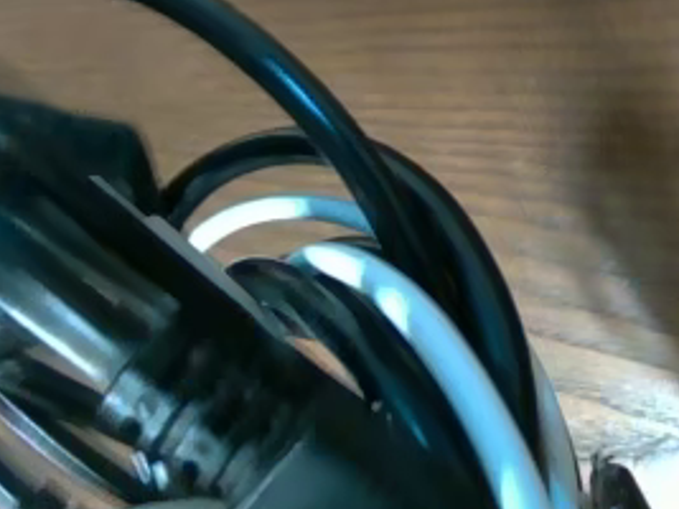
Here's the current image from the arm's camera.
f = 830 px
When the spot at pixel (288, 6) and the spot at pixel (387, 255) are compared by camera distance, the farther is the spot at pixel (288, 6).
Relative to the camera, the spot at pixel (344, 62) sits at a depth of 219 mm.
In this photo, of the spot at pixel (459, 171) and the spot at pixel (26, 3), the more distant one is the spot at pixel (26, 3).
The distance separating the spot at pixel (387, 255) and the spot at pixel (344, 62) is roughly 129 mm.
